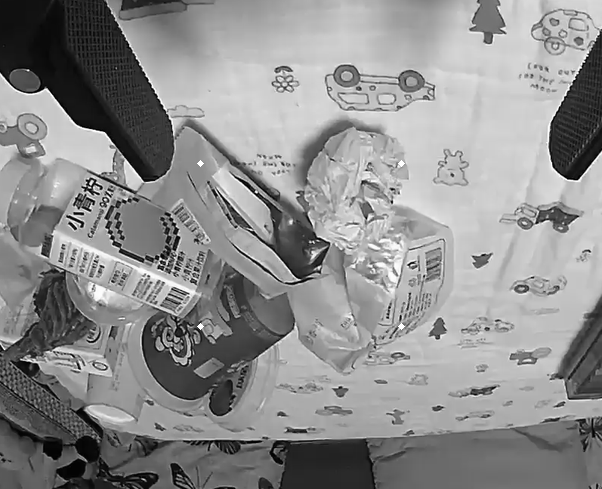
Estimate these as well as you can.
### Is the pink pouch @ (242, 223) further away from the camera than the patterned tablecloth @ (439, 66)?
Yes

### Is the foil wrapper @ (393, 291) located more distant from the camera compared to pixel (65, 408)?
No

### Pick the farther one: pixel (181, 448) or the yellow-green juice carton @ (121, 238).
pixel (181, 448)

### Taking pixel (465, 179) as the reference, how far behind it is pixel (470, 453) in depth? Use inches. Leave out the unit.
30.9

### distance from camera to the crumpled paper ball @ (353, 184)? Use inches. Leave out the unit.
8.9

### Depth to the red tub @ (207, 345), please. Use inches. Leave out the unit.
12.3

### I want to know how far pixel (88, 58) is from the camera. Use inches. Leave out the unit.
3.0

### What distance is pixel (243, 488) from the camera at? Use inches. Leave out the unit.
46.3

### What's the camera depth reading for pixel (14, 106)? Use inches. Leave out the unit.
9.4

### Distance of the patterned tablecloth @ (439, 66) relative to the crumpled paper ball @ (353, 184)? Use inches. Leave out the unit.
2.9

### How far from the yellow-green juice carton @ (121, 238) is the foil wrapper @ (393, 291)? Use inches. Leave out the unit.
6.6

